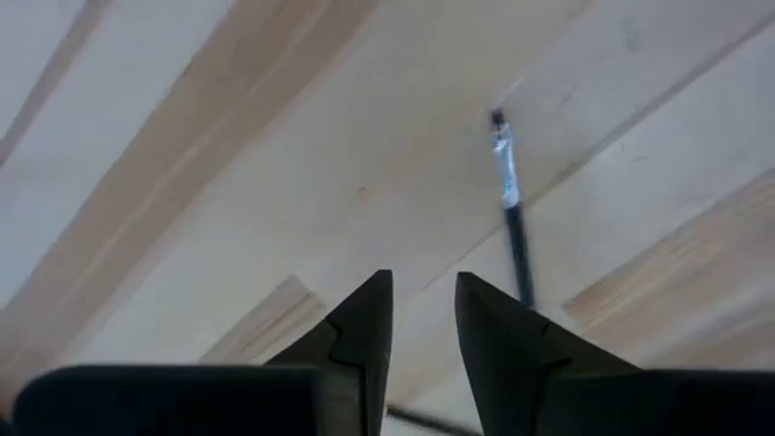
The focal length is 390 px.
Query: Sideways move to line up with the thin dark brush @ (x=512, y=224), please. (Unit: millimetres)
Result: My estimate is 40 millimetres right.
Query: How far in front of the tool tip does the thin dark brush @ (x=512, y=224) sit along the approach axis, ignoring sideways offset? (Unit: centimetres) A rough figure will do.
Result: Looks like 5 centimetres.
